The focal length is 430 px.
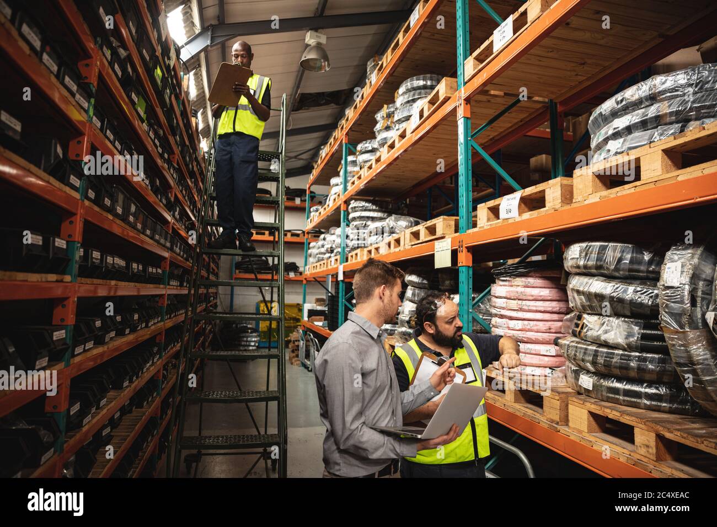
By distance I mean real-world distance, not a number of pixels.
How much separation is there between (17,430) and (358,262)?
5.00 m

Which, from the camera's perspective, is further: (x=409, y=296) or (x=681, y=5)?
(x=409, y=296)

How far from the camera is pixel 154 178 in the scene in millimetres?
4500

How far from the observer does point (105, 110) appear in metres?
3.49

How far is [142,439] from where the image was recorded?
4.12 meters

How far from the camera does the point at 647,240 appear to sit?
283 cm

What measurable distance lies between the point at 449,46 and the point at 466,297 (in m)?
3.19

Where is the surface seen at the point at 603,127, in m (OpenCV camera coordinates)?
(1.42, -0.79, 2.50)

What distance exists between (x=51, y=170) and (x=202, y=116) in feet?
31.5

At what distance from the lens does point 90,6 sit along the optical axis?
230 cm

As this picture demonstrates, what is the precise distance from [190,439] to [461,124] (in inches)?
134

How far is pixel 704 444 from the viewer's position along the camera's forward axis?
68.2 inches

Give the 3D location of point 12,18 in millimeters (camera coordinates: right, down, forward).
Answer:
(-1312, -929, 1630)

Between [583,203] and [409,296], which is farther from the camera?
[409,296]

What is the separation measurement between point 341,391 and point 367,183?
4.68m

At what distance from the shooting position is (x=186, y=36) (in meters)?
7.25

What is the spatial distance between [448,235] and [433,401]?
67.1 inches

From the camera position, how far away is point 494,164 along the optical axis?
358 centimetres

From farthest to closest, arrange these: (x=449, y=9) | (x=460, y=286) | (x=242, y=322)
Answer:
(x=242, y=322) → (x=449, y=9) → (x=460, y=286)

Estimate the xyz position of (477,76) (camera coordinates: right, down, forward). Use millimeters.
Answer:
(955, -1505, 3457)

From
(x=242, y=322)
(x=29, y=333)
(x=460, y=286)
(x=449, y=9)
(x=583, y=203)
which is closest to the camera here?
(x=29, y=333)

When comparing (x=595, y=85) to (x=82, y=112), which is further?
(x=595, y=85)

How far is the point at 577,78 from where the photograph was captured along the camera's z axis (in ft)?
11.5
